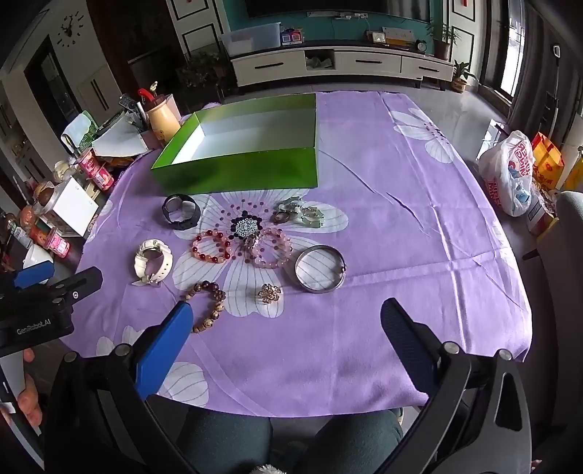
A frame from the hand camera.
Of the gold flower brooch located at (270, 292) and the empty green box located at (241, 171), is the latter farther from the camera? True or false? True.
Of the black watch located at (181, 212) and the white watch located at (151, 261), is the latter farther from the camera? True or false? False.
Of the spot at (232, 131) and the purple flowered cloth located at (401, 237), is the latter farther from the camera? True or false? False.
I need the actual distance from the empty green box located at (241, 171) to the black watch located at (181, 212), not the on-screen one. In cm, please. About 12.7 cm apart.
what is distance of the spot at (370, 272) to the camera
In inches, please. Somewhere near 9.7 in.
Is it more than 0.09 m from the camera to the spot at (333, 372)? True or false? True.
